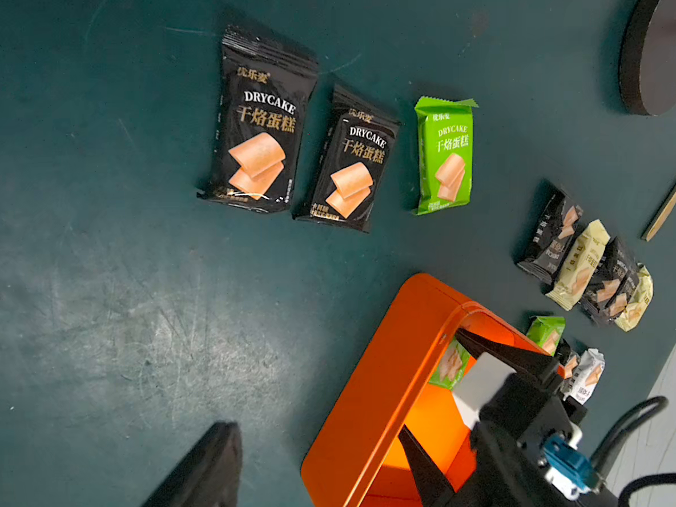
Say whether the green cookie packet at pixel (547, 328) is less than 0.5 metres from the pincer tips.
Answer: yes
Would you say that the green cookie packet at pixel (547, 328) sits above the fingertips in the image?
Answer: yes
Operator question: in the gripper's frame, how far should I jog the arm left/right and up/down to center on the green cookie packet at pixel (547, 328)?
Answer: right: 0.196 metres / down: 0.174 metres
